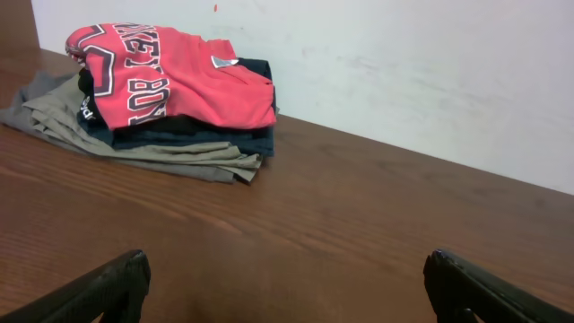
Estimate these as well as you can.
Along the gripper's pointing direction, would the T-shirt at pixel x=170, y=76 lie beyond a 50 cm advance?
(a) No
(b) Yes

a

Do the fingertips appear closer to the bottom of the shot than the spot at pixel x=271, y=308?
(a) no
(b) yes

a

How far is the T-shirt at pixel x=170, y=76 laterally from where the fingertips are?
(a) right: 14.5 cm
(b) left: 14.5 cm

b

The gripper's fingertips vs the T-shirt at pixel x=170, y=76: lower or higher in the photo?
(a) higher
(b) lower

b

